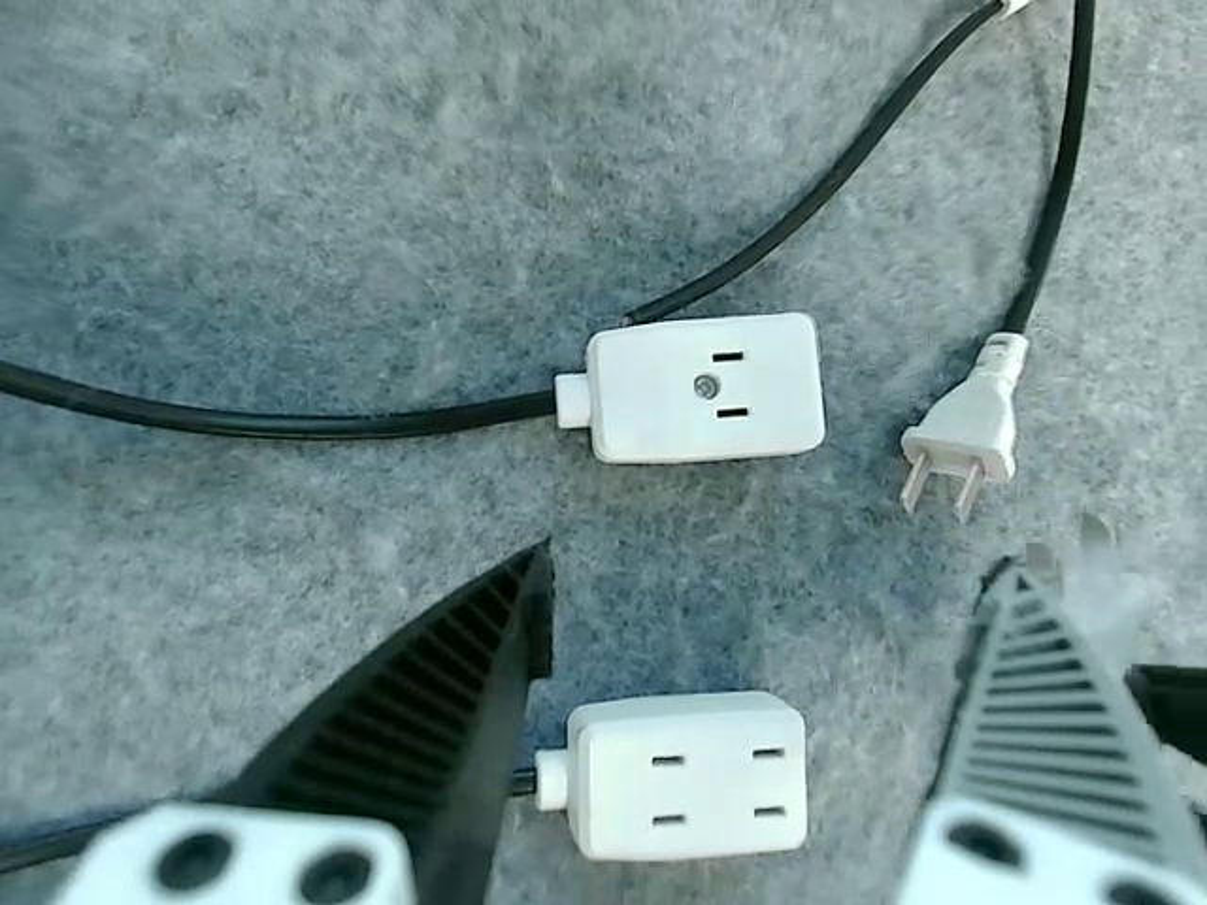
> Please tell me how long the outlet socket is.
about 57 millimetres
